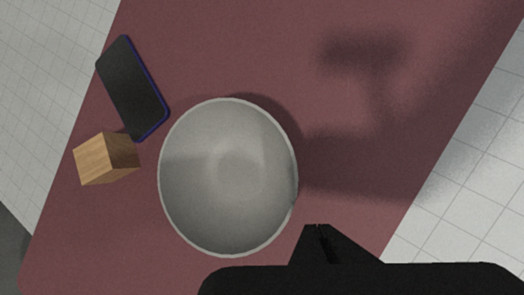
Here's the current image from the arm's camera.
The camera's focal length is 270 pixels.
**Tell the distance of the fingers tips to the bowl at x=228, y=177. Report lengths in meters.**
About 0.160 m from the bowl at x=228, y=177.

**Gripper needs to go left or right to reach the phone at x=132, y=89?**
Easy: left.

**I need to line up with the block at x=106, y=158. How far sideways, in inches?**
Best guess: 8.5 in left.

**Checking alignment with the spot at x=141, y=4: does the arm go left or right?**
Looks like left.

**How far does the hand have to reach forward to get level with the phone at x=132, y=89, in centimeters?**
21.1 cm ahead.

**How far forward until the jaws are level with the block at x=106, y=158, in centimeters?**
About 16.0 cm along the axis.

